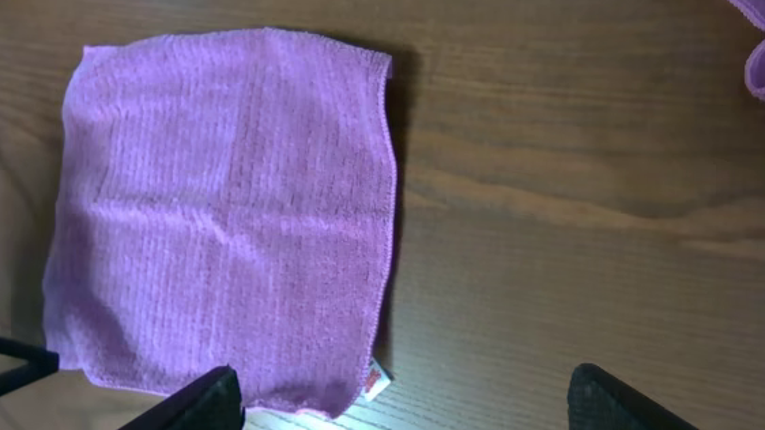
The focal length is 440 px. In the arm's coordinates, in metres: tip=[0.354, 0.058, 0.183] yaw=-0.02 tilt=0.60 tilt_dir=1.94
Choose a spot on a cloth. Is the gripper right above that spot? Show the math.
Cloth: at (219, 266)
Spot straight below the gripper: (477, 329)
Offset right in the picture ≈ -0.191 m
Offset up in the picture ≈ 0.043 m
Picture right, in the arm's axes = (cos(yaw), sin(yaw)) = (cos(-0.02), sin(-0.02)) = (1.000, -0.020)
Picture up, in the arm's axes = (-sin(yaw), cos(yaw)) = (0.020, 1.000)
Move = offset right × picture right + offset up × picture up = -0.191 × (1.000, -0.020) + 0.043 × (0.020, 1.000) = (-0.190, 0.047) m
Goal = tip + move = (0.354, 0.058) + (-0.190, 0.047) = (0.164, 0.105) m
Length of the move = √((-0.190)² + 0.047²) = 0.196 m
Lined up (within 0.02 m)? 0.196 ≥ 0.02, so no
